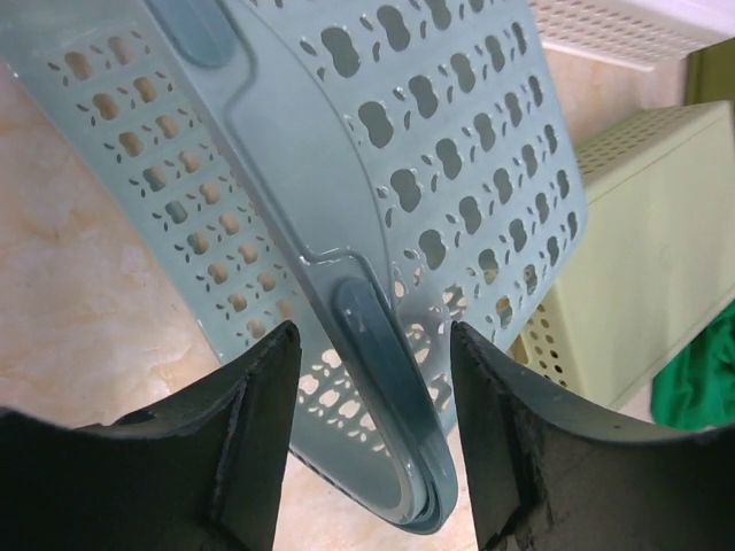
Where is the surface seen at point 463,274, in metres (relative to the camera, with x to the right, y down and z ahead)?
(0.031, 0.000, 0.154)

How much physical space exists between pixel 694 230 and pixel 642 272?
0.08 metres

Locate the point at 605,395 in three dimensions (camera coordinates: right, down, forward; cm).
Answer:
(18.9, 9.7, 36.2)

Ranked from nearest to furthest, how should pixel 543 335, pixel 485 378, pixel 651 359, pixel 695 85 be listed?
pixel 485 378
pixel 543 335
pixel 651 359
pixel 695 85

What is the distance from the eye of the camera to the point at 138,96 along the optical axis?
0.26 meters

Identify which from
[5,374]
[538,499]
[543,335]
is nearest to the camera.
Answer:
[538,499]

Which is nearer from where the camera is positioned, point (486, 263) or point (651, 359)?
point (486, 263)

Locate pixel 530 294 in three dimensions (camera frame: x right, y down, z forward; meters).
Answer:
(0.066, 0.008, 0.188)

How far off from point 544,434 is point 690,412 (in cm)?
64.5

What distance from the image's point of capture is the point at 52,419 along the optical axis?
0.26 meters

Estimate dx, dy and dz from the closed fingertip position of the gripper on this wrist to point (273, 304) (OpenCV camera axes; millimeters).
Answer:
(-68, 0, 154)

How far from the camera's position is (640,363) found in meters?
0.38

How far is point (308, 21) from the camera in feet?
0.36

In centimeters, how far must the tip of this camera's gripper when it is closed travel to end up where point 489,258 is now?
5.0

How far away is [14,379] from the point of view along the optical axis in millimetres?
246

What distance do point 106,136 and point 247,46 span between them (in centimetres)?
20.2

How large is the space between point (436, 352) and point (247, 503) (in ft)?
0.25

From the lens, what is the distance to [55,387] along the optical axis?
0.839 ft

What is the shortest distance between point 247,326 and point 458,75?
0.693ft

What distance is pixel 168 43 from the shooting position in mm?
87

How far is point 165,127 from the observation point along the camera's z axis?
10.41 inches

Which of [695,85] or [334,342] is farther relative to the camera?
[695,85]

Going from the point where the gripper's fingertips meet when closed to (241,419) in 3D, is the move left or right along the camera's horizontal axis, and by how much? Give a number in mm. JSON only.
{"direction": "left", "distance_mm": 26}

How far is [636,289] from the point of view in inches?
14.45

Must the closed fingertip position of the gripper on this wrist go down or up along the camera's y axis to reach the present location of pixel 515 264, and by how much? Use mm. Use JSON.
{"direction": "up", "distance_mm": 24}

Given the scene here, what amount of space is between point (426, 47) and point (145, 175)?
0.20m

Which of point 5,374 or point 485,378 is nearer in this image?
point 485,378
